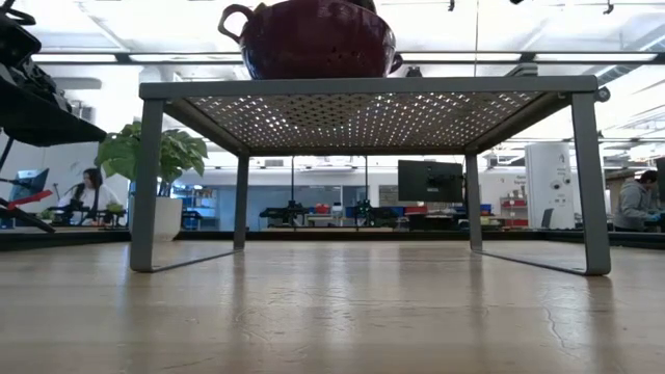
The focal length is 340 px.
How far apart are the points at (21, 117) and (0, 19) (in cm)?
10.2
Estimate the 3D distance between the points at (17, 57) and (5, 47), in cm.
2.0
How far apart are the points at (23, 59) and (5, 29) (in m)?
0.05
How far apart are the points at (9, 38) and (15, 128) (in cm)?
10.3
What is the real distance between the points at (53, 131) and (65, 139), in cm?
6.7
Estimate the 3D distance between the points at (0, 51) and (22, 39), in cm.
2.2
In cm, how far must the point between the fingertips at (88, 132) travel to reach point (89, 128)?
3.3
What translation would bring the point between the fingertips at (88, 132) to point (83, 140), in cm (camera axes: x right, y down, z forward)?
-2.4, 0.5, 2.5
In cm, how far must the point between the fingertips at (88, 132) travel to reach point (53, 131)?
3.5
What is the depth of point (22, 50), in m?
0.34
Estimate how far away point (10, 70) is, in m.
0.35
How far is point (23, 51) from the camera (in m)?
0.35
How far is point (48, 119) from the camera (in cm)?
30.4
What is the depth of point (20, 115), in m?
0.29
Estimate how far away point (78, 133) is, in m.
0.37
